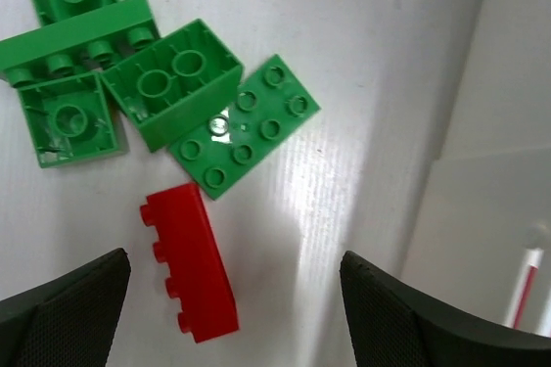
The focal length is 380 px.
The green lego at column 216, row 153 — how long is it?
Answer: 6.3cm
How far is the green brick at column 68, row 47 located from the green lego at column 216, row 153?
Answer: 6.9cm
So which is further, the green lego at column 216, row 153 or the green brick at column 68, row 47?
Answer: the green lego
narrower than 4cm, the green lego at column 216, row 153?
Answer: yes
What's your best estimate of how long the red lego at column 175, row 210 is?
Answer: 6.3cm
